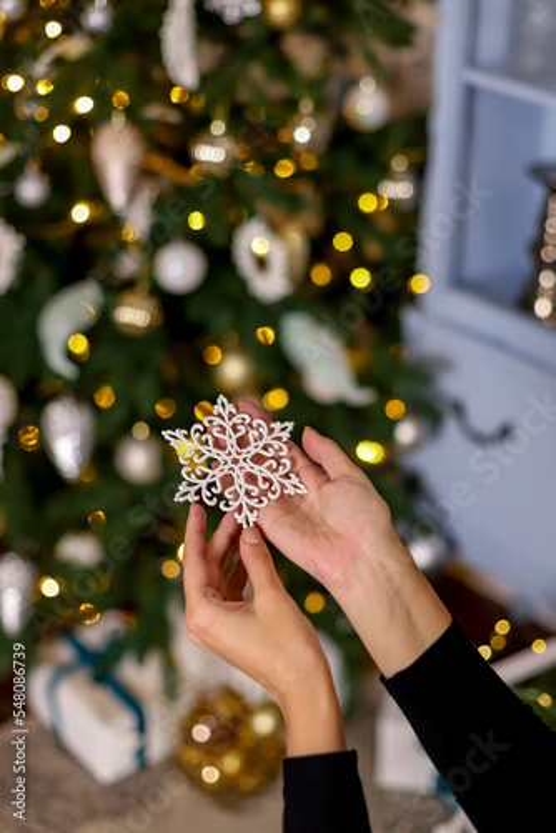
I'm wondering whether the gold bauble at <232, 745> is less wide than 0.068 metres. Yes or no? No
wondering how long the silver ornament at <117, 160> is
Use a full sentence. Taking its longest dimension, the silver ornament at <117, 160> measures about 0.11 metres.
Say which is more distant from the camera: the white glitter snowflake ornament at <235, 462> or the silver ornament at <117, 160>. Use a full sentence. Of the two, the white glitter snowflake ornament at <235, 462> and the silver ornament at <117, 160>, the farther is the silver ornament.
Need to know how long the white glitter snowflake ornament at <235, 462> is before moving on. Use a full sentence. At its longest, the white glitter snowflake ornament at <235, 462> measures roughly 0.11 metres.
